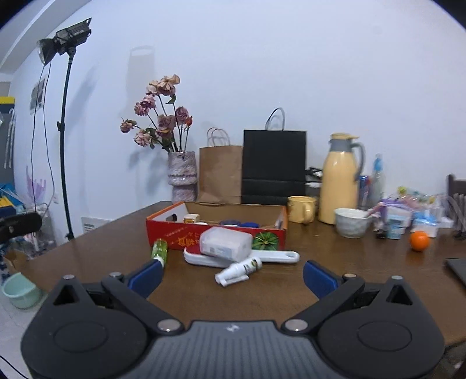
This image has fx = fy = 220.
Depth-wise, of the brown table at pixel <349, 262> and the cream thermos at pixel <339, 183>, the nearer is the brown table.
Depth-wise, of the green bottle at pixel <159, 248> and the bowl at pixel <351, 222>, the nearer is the green bottle.
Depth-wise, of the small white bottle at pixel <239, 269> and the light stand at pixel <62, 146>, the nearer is the small white bottle.
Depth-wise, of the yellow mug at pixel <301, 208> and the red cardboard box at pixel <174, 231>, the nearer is the red cardboard box.
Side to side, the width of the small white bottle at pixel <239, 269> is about 3.5 centimeters.
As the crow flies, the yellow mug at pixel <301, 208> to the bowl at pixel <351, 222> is 19.0 centimeters.
